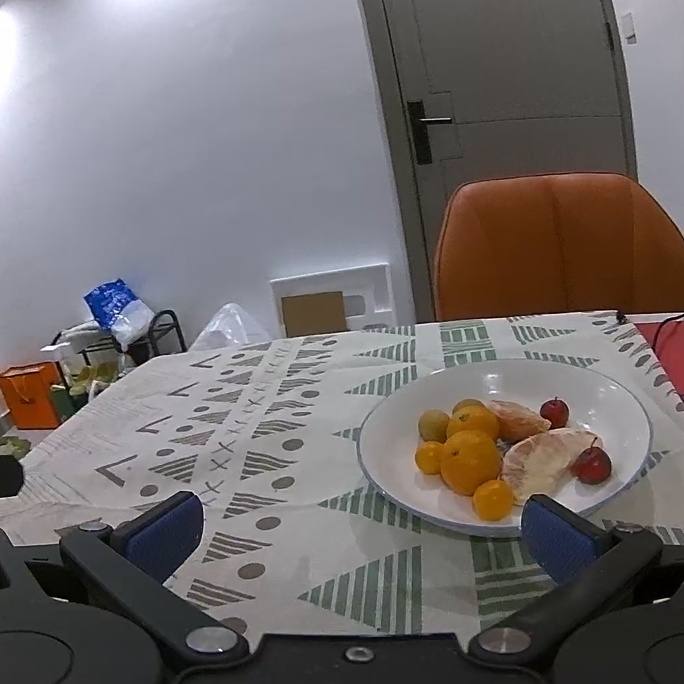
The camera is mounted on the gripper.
<question>Set the gripper width for the larger orange @ [469, 455]: how wide is it?
[A] 1.6 inches
[B] 0.6 inches
[C] 2.6 inches
[D] 1.0 inches</question>
<answer>A</answer>
<question>In this picture, how far from the camera is the larger orange @ [469, 455]?
[A] 7.8 inches
[B] 12.1 inches</question>
<answer>B</answer>
<question>Give me the range from the camera to the white plate.
[A] 3.6 inches
[B] 13.6 inches
[C] 7.0 inches</question>
<answer>B</answer>
